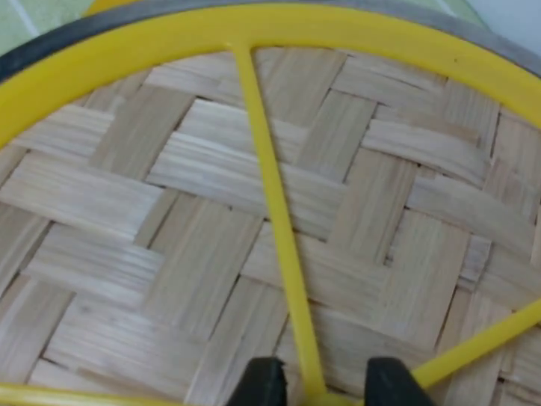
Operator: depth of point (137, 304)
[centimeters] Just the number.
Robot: 13.4
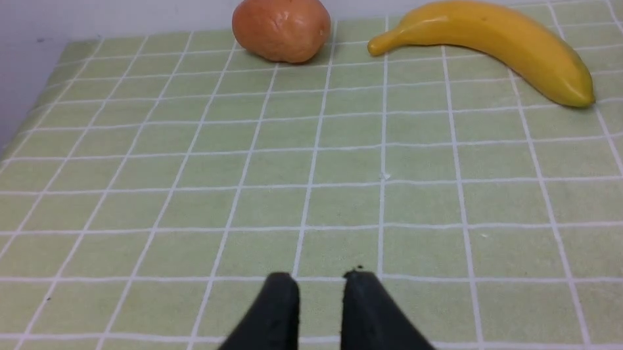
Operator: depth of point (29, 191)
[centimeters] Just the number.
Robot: 37.3
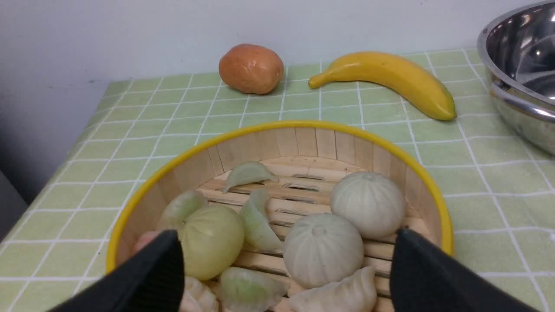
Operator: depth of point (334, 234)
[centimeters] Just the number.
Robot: 23.4
